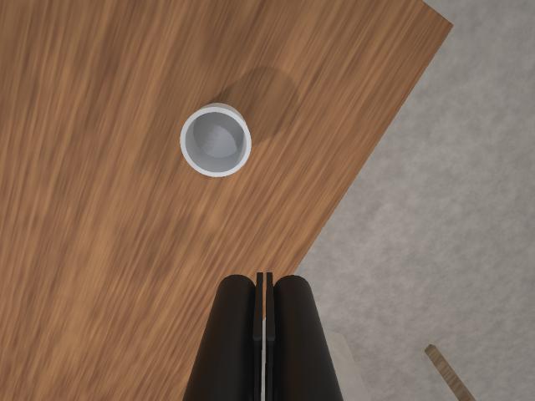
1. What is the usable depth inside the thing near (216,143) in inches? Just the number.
2.3
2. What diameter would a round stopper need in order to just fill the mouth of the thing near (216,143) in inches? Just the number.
2.5
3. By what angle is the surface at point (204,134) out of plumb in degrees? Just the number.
90
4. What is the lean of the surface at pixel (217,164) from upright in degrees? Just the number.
1
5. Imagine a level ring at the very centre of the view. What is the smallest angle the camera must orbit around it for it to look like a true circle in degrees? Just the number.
24
